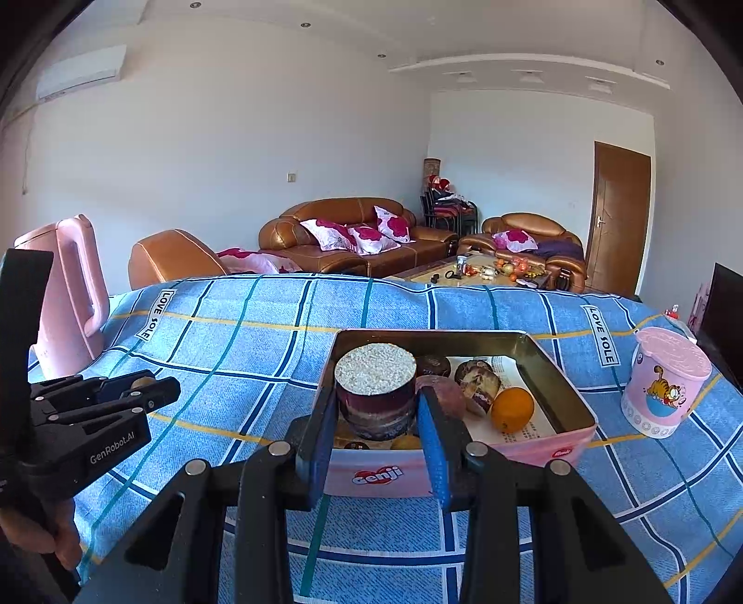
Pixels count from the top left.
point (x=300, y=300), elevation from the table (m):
0.039
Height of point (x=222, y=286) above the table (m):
0.050
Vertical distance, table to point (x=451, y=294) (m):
0.048
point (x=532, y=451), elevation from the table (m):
0.038
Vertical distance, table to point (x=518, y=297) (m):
0.051
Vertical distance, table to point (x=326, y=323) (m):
0.023
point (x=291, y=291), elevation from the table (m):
0.046
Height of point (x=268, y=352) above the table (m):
0.000
